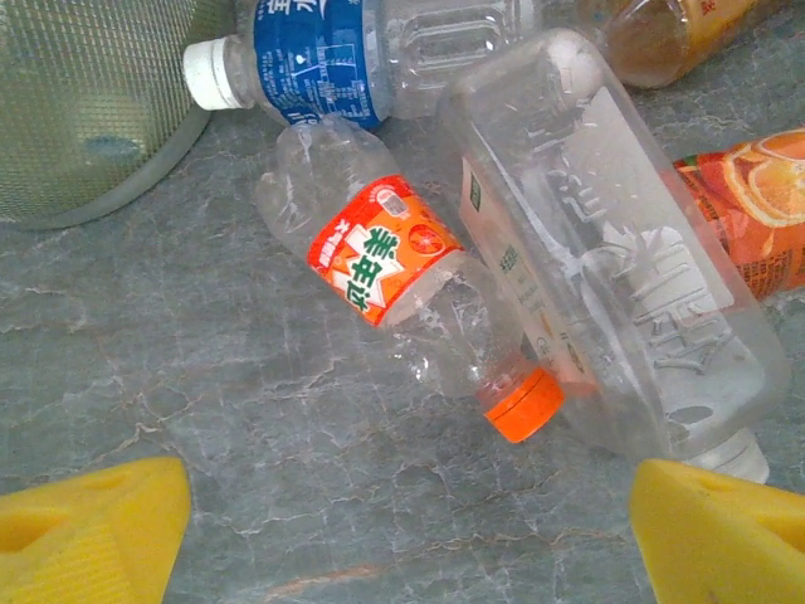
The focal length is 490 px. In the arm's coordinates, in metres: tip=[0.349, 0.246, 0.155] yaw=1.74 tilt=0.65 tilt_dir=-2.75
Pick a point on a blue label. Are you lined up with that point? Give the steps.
Blue label: at (308, 40)
Spot straight below the gripper: (456, 426)
Error right in the image ~ -0.053 m
Error up in the image ~ 0.156 m
Image right, in the arm's axes = (cos(yaw), sin(yaw)) = (cos(1.74), sin(1.74)) = (-0.168, 0.986)
Image up, in the arm's axes = (-sin(yaw), cos(yaw)) = (-0.986, -0.168)
Move = error right * image right + error up * image up = -0.053 * (-0.168, 0.986) + 0.156 * (-0.986, -0.168) = (-0.145, -0.078) m
Target = tip + move = (0.349, 0.246) + (-0.145, -0.078) = (0.204, 0.168) m
Distance to move = sqrt((-0.145)**2 + (-0.078)**2) = 0.165 m
Lined up (within 0.02 m)? 0.165 >= 0.02, so no
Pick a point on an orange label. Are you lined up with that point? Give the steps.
Orange label: at (384, 239)
Spot straight below the gripper: (456, 426)
Error right in the image ~ -0.022 m
Error up in the image ~ 0.072 m
Image right, in the arm's axes = (cos(yaw), sin(yaw)) = (cos(1.74), sin(1.74)) = (-0.168, 0.986)
Image up, in the arm's axes = (-sin(yaw), cos(yaw)) = (-0.986, -0.168)
Move = error right * image right + error up * image up = -0.022 * (-0.168, 0.986) + 0.072 * (-0.986, -0.168) = (-0.067, -0.034) m
Target = tip + move = (0.349, 0.246) + (-0.067, -0.034) = (0.282, 0.212) m
Distance to move = sqrt((-0.067)**2 + (-0.034)**2) = 0.075 m
Lined up (within 0.02 m)? 0.075 >= 0.02, so no
